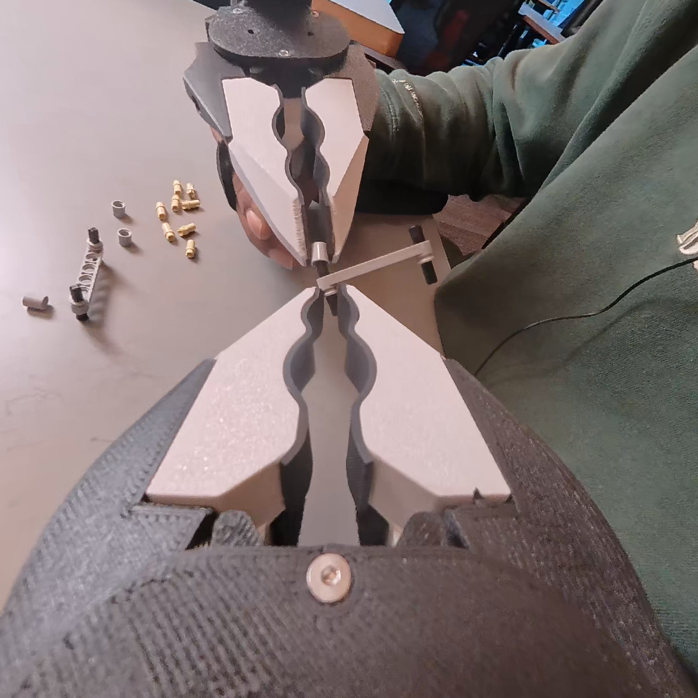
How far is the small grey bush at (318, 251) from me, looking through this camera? 0.145 m
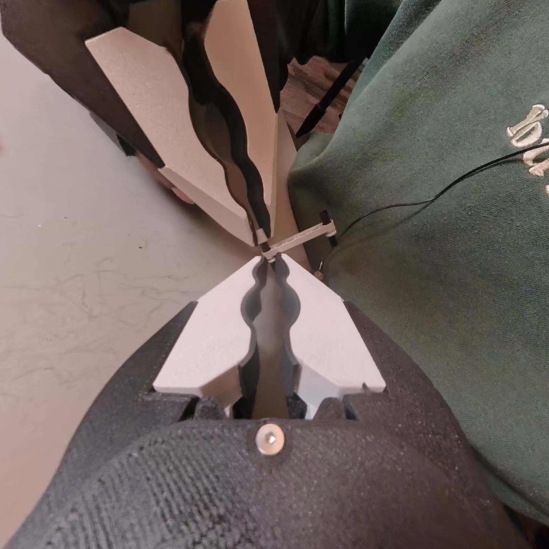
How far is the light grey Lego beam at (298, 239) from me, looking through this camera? 0.147 m
